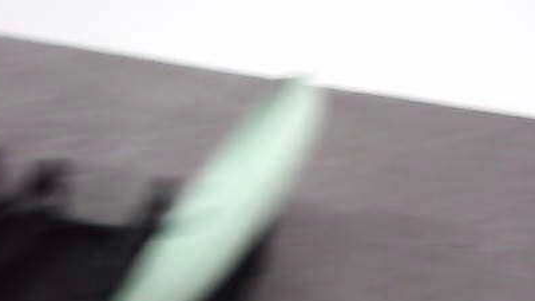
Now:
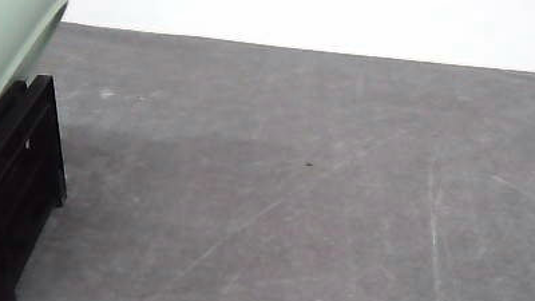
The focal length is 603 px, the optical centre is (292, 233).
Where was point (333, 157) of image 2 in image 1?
[488, 239]
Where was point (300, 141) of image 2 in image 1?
[459, 219]
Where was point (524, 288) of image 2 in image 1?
out of view
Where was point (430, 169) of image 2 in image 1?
out of view
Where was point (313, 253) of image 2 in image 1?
out of view
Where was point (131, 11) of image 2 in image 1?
[325, 70]
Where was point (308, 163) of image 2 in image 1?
[463, 245]
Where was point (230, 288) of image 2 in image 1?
out of view
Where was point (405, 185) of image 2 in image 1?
out of view
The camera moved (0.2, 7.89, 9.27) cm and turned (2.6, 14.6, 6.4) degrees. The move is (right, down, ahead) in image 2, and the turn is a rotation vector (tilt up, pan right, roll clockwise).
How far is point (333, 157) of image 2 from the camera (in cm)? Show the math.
In image 1: (488, 239)
Lens distortion: small
Without the rotation = (488, 239) rotated by (-2.6, -14.6, -6.4) degrees = (329, 253)
Disparity in y = 253 − 157 = 96 px
Pixels from centre = 253 − 233 = 20 px
Depth = (focal length × move down − pixels from centre × move ahead) / disparity = (603 × 7.89 − 20 × 9.27) / 96 = (4757.67 − 185.4) / 96 = 4572.27 / 96 = 47.6 cm
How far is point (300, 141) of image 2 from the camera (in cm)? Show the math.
In image 1: (459, 219)
Lens distortion: small
Without the rotation = (459, 219) rotated by (-2.6, -14.6, -6.4) degrees = (301, 237)
Disparity in y = 237 − 141 = 96 px
Pixels from centre = 237 − 233 = 4 px
Depth = (focal length × move down − pixels from centre × move ahead) / disparity = (603 × 7.89 − 4 × 9.27) / 96 = (4757.67 − 37.08) / 96 = 4720.59 / 96 = 49.2 cm
